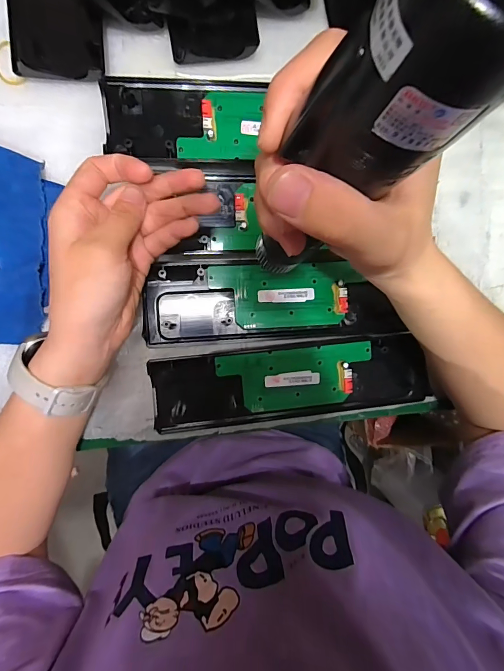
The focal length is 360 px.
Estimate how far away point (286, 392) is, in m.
0.312
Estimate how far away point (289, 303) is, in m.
0.300
